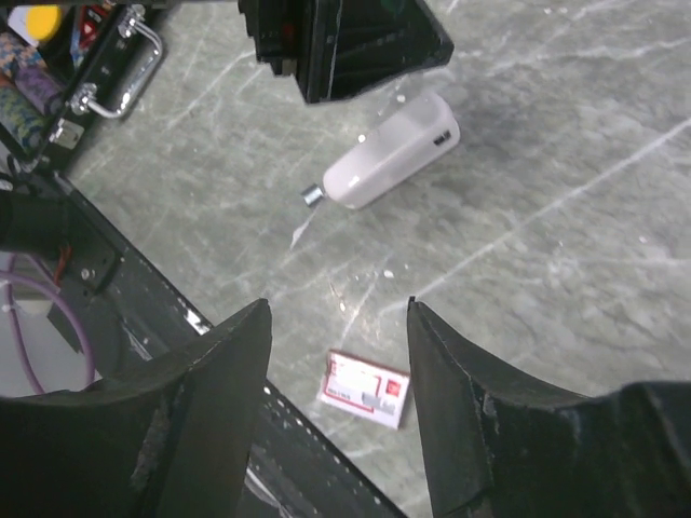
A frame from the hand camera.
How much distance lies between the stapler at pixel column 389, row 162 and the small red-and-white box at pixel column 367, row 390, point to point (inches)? 6.5
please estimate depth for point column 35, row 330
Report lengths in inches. 18.4
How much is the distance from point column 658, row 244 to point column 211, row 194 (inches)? 14.2
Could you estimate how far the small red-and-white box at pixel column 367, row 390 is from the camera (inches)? 12.4
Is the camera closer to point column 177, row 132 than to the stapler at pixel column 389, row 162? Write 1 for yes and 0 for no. 0
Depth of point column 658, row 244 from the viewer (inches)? 10.5
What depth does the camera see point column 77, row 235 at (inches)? 17.7
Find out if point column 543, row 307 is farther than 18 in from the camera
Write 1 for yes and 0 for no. 0
